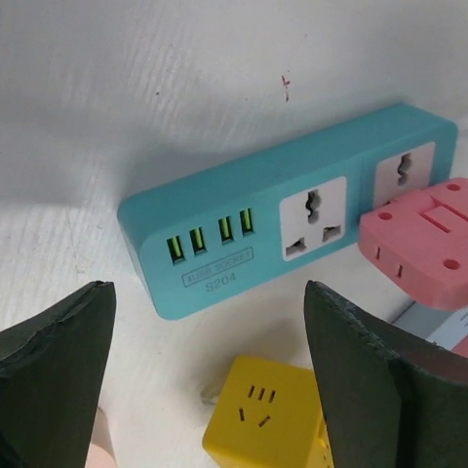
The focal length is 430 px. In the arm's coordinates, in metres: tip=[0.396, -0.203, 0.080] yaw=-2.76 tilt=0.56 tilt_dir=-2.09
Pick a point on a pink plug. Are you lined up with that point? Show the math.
Pink plug: pixel (454, 241)
Going straight down, the gripper lands at: (170, 258)
Offset right in the image ~ 0.105 m
Offset up in the image ~ 0.004 m
Image right, in the arm's axes = (cos(yaw), sin(yaw)) = (cos(-2.76), sin(-2.76)) = (-0.928, -0.372)
Image up, in the arm's axes = (-sin(yaw), cos(yaw)) = (0.372, -0.928)
Move = offset right * image right + offset up * image up = 0.105 * (-0.928, -0.372) + 0.004 * (0.372, -0.928) = (-0.096, -0.043) m
New position = tip + move = (0.396, -0.203) + (-0.096, -0.043) = (0.300, -0.246) m
Distance to move = sqrt((-0.096)**2 + (-0.043)**2) = 0.105 m
Lined up (within 0.02 m)? 0.105 >= 0.02, so no
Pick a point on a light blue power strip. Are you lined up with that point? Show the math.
Light blue power strip: pixel (443, 327)
Going straight down, the gripper lands at: (170, 258)
Offset right in the image ~ 0.200 m
Offset up in the image ~ -0.111 m
Image right, in the arm's axes = (cos(yaw), sin(yaw)) = (cos(-2.76), sin(-2.76)) = (-0.928, -0.372)
Image up, in the arm's axes = (-sin(yaw), cos(yaw)) = (0.372, -0.928)
Move = offset right * image right + offset up * image up = 0.200 * (-0.928, -0.372) + (-0.111) * (0.372, -0.928) = (-0.227, 0.029) m
New position = tip + move = (0.396, -0.203) + (-0.227, 0.029) = (0.169, -0.174) m
Distance to move = sqrt((-0.227)**2 + 0.029**2) = 0.229 m
Lined up (within 0.02 m)? 0.229 >= 0.02, so no
